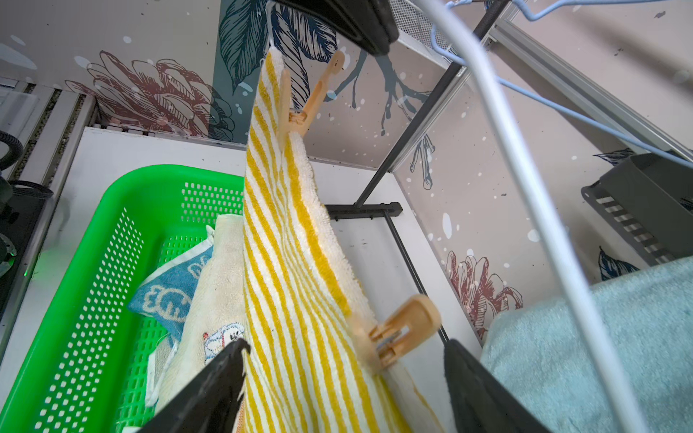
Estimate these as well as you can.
The z-distance from the camera to the spot at pixel [61, 354] is 20cm.
Along the optical axis, the spot at pixel [267, 31] is offset behind the spot at pixel [559, 321] by 14cm.
From the spot at pixel [61, 354] to the spot at pixel [370, 76] it is 64cm.
